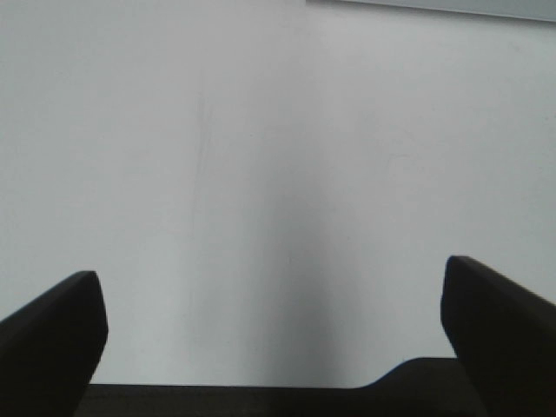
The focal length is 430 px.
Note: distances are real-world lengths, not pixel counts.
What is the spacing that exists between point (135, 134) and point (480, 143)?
0.311 meters

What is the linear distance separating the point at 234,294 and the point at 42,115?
220mm

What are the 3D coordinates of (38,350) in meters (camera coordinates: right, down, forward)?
(-0.049, 0.033, 0.090)

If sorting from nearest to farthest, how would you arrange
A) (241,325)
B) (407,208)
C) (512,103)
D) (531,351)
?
(531,351)
(241,325)
(407,208)
(512,103)

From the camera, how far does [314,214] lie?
370mm

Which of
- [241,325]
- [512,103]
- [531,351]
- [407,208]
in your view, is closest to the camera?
[531,351]

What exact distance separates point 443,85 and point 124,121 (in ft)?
0.960

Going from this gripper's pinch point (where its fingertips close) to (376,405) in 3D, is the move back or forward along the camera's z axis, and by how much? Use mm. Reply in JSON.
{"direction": "forward", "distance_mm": 192}

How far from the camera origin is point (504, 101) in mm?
409

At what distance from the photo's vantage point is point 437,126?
0.397 m

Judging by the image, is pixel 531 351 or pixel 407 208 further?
pixel 407 208

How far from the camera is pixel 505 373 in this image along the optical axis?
0.095m

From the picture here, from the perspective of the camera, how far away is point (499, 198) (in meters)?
0.389

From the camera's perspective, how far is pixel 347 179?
1.244 ft

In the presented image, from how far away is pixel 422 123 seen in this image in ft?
1.301

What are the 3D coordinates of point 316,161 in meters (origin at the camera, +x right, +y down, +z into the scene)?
(0.036, -0.025, 0.380)

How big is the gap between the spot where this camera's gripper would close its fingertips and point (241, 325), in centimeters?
23.8

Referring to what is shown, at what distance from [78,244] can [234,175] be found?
0.448ft

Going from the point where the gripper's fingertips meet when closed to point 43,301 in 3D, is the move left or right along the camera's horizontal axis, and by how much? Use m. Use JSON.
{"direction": "left", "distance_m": 0.053}

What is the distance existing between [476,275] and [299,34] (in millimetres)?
342

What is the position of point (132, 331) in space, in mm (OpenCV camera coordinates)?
(-112, 110, 336)

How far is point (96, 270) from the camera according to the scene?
0.342 meters

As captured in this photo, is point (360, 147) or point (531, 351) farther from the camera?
point (360, 147)

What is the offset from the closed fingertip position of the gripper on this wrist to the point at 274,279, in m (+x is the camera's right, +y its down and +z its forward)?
(-0.002, 0.043, 0.234)

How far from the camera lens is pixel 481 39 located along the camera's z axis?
420 millimetres

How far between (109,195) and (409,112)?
0.275 m
